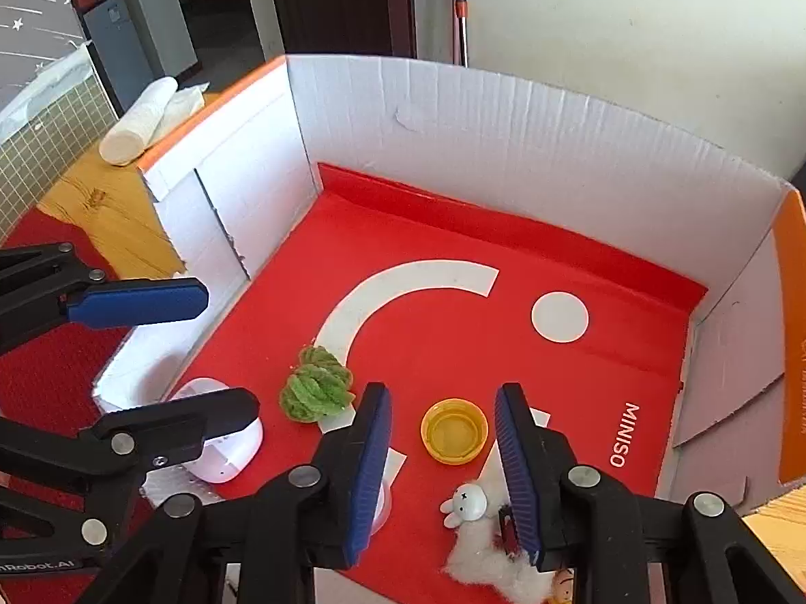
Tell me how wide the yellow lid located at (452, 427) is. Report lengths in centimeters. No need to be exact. 3
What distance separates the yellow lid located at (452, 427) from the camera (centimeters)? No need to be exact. 19
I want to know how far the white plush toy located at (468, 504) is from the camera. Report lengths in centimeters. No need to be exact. 15
